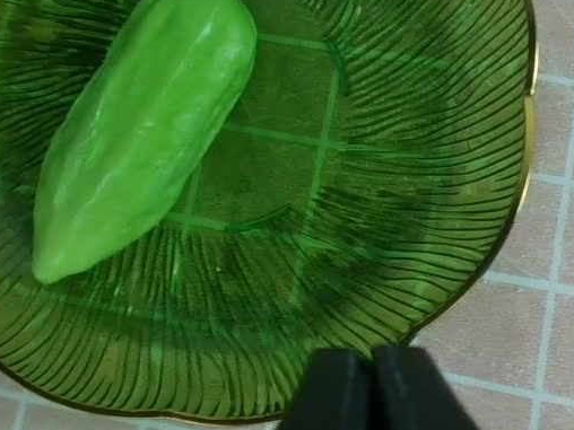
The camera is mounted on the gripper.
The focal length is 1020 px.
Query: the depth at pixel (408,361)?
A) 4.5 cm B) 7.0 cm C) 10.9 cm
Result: C
